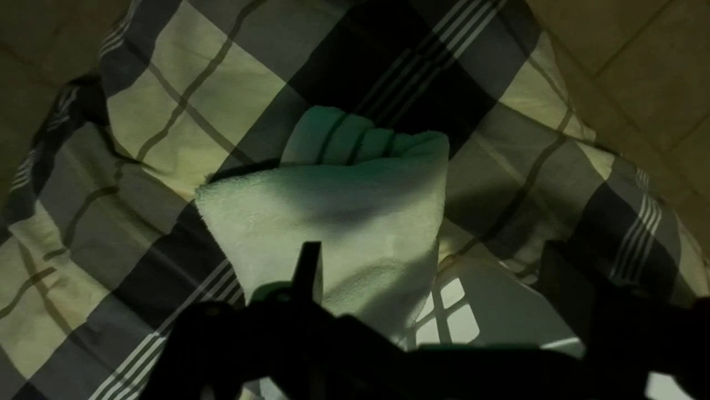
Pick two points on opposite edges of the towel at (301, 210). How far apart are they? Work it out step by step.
True span ≈ 20.3 cm
Endpoints: (199, 187), (437, 242)
Apparent span = √((437 - 199)² + (242 - 187)²) = 244 px
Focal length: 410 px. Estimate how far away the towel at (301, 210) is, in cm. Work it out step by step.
Depth = focal length · true span / apparent span = 410 · 20.3 / 244 = 34.1 cm
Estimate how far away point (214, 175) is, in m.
0.377
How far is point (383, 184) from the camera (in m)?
0.316
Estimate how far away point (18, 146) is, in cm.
109.4
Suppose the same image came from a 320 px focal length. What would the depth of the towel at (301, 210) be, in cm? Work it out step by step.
Depth = focal length · true span / apparent span = 320 · 20.3 / 244 = 26.6 cm
